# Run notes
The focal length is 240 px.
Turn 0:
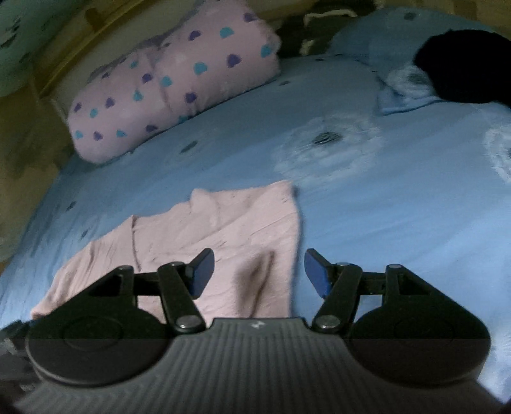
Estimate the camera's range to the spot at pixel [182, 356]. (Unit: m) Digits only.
0.042
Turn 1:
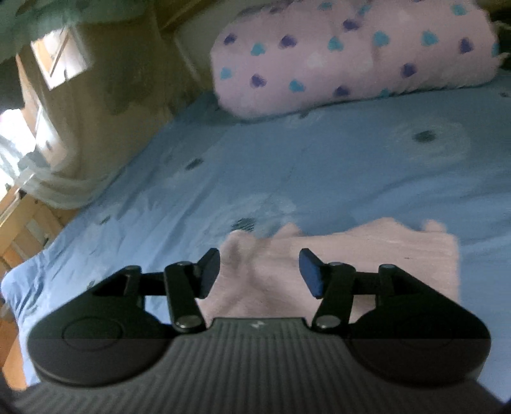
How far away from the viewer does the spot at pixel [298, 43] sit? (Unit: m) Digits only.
0.520
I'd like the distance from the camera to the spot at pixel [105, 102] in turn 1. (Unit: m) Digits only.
0.845
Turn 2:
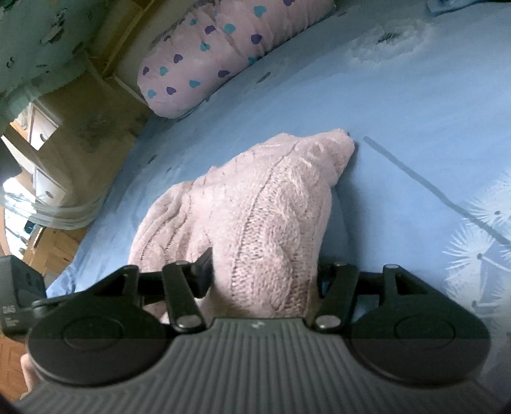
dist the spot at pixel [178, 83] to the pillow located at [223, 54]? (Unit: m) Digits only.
0.225
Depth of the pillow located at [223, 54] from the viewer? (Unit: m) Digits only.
0.725
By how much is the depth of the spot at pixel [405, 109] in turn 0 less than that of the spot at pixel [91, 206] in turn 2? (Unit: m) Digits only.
0.739
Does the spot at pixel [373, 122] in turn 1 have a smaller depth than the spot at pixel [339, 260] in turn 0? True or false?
false
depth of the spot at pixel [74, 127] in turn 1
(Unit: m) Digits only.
0.724
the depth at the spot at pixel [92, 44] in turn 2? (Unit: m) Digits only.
1.076
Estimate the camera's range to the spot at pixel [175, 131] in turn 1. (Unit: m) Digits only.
1.098
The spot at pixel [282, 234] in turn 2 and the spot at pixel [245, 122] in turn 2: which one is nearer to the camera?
spot at pixel [282, 234] in turn 2
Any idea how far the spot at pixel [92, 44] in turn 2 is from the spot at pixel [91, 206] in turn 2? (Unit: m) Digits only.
1.158
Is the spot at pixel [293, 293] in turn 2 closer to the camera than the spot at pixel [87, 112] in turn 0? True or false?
true
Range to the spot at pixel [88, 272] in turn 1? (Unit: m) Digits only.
0.462
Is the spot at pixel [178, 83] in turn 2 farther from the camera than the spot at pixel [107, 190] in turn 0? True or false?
true
